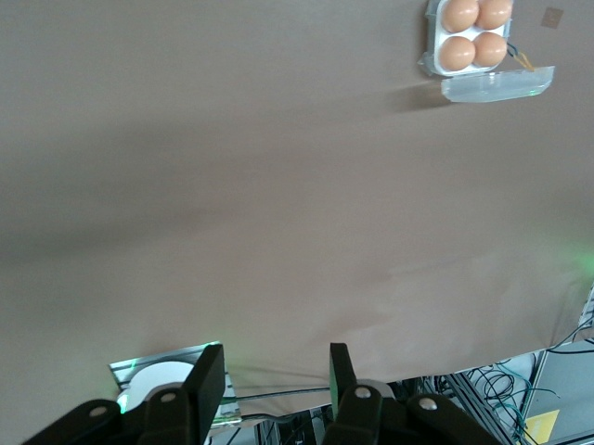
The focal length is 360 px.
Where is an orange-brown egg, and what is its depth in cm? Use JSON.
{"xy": [492, 45], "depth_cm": 45.8}
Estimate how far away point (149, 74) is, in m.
0.44
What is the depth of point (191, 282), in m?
0.59
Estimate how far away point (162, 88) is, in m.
0.45
